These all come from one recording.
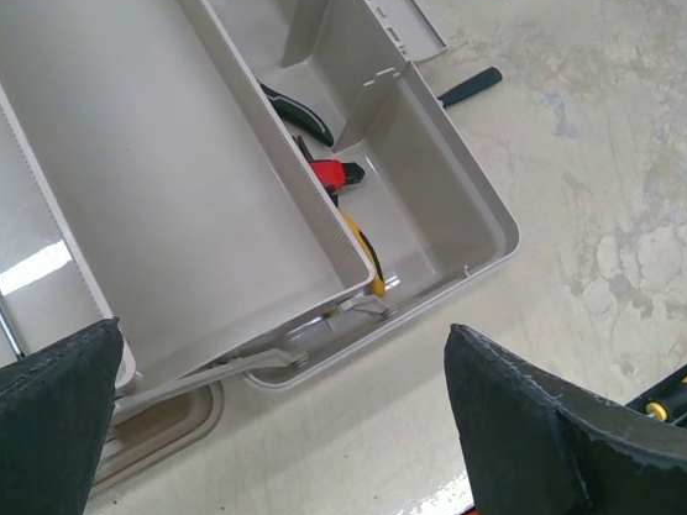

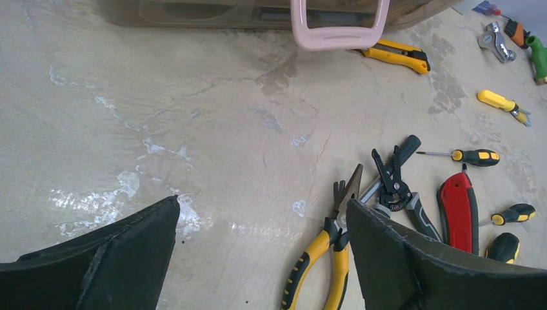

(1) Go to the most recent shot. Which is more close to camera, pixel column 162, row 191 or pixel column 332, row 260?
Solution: Pixel column 162, row 191
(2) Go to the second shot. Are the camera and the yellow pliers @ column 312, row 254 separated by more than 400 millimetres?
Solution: No
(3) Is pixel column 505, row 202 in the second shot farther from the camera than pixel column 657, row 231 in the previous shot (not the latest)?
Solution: No
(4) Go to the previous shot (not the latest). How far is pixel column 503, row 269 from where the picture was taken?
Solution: Roughly 488 millimetres
